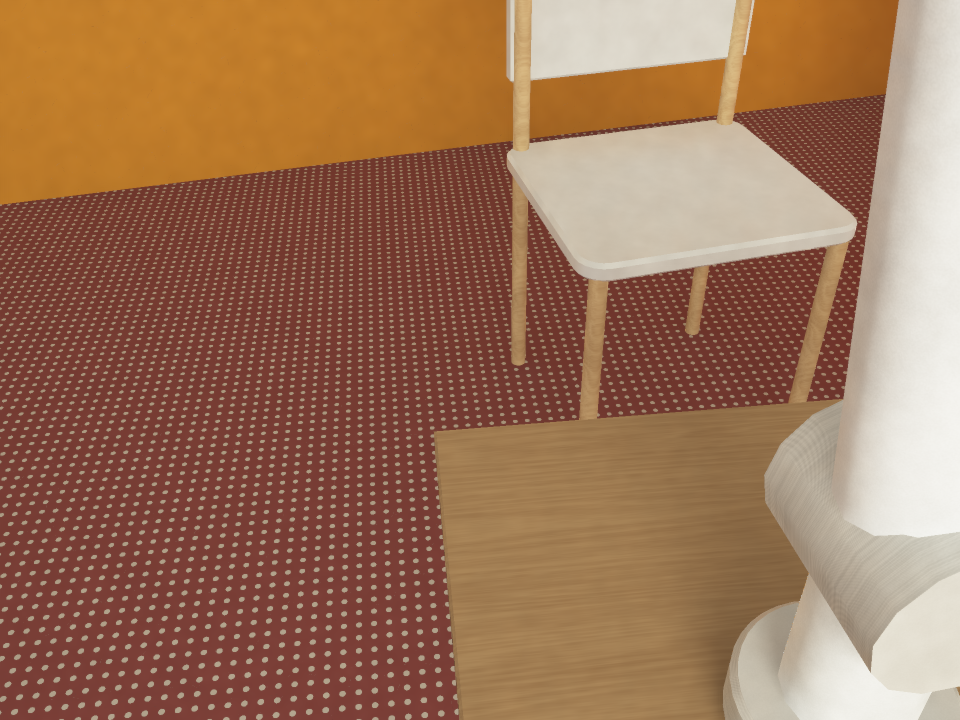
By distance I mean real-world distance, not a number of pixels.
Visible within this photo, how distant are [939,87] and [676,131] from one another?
1.375m

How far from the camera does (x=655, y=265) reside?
1264 mm

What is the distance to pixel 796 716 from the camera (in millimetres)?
496

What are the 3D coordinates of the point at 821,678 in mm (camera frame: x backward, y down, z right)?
(-466, 163, 175)

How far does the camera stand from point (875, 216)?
12.76 inches

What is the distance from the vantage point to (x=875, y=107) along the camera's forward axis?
111.51 inches

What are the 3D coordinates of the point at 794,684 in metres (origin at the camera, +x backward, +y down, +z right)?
(-0.490, 0.175, 0.170)

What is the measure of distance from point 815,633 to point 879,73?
111.83 inches

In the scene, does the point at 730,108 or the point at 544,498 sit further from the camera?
the point at 730,108

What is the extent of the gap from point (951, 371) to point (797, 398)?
49.30 inches

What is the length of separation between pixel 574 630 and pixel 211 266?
1.748m

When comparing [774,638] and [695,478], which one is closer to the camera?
[774,638]

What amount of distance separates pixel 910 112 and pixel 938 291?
0.063 meters

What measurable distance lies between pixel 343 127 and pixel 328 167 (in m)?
0.119

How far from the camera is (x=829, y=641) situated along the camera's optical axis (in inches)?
17.74

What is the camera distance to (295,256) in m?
2.169

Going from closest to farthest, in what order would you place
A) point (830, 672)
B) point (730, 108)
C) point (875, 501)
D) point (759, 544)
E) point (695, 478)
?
point (875, 501), point (830, 672), point (759, 544), point (695, 478), point (730, 108)

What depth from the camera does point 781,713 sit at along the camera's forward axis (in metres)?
0.498

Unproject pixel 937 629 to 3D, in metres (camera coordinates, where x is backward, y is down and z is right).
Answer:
(-0.387, 0.115, 0.195)

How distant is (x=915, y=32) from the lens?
274 millimetres

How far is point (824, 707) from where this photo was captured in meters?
0.474

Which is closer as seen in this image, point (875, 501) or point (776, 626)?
point (875, 501)

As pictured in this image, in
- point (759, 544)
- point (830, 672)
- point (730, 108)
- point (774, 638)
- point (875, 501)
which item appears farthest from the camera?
point (730, 108)
